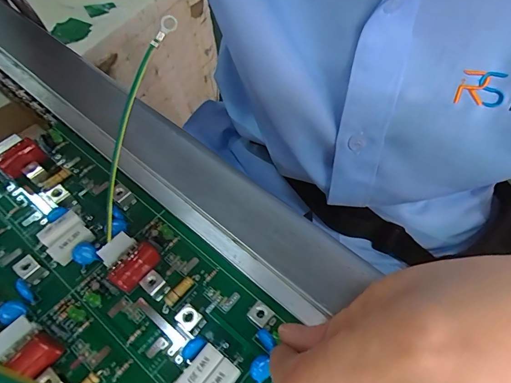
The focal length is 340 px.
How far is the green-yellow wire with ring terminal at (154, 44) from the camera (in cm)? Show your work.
Edge pixels: (174, 16), (105, 239)
Physical size: about 11.4 cm
Size in pixels = sqrt((174 - 105)^2 + (239 - 16)^2) = 233 px
Depth = focal length * physical size / size in pixels = 340 * 11.4 / 233 = 16.6 cm
